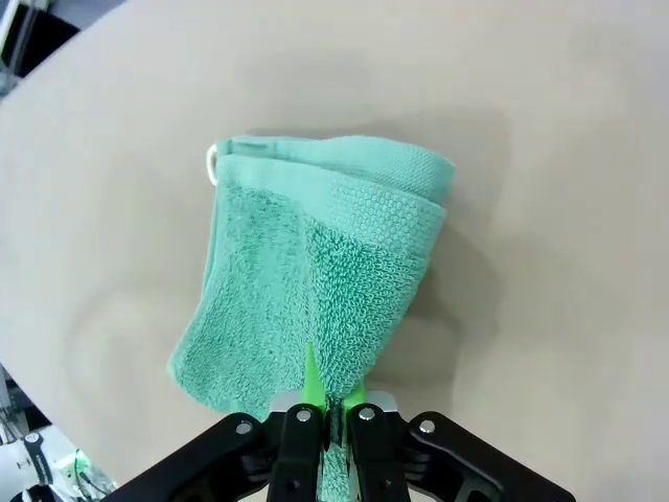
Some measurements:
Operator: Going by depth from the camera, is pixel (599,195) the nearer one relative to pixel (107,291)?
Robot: Yes
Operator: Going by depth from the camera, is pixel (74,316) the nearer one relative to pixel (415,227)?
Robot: No
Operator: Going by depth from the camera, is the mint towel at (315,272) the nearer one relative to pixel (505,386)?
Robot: Yes
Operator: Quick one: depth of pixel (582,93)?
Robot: 15.6 centimeters
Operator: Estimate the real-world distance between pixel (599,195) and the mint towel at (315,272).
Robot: 14.8 centimeters
